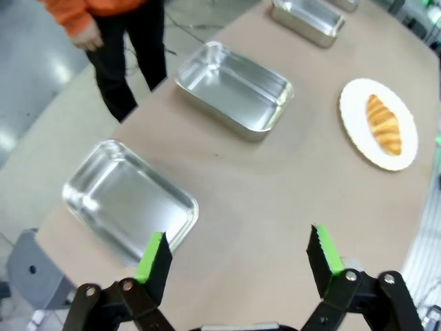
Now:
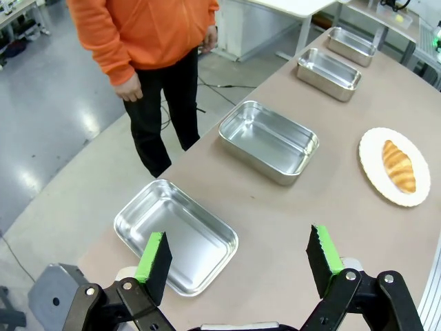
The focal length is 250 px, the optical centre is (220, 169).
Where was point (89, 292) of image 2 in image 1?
on the gripper
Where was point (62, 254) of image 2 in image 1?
[37, 214]
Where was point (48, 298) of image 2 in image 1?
[25, 266]
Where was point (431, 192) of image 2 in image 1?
[417, 157]
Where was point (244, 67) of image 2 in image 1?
[218, 5]
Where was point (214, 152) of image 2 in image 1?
[173, 103]
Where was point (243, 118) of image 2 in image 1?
[207, 63]
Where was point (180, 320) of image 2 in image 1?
hidden
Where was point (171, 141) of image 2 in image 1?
[139, 86]
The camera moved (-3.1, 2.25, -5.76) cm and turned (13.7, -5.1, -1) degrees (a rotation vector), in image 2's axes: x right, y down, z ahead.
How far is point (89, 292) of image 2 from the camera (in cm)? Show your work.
Same point in image 1: it moves with the camera, so can't triangulate
Depth ≈ 8.5 cm
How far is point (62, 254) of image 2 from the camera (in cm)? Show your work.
Same point in image 1: (37, 214)
Lens distortion: too large to triangulate
Depth ≈ 125.0 cm
